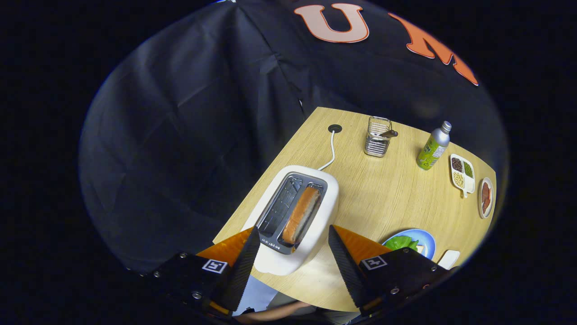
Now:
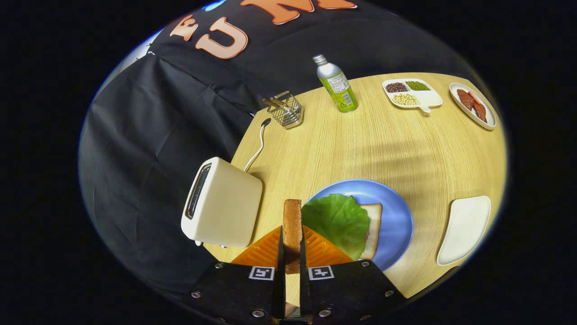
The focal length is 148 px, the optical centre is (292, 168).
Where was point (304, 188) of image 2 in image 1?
[380, 224]
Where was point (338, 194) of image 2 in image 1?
[409, 239]
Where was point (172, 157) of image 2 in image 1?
[195, 116]
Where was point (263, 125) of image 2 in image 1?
[332, 131]
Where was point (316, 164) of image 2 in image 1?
[393, 206]
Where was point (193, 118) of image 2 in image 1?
[238, 80]
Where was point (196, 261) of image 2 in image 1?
[177, 239]
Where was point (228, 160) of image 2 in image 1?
[253, 140]
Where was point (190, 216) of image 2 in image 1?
[281, 250]
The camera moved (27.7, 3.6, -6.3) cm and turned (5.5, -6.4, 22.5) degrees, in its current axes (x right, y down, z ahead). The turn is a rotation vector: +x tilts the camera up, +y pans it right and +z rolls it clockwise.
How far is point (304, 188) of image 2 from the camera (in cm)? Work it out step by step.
Same point in image 1: (380, 224)
Lens distortion: too large to triangulate
Estimated depth ~ 32.4 cm
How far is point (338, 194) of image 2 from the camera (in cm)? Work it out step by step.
Same point in image 1: (409, 239)
Lens distortion: too large to triangulate
Estimated depth ~ 23.8 cm
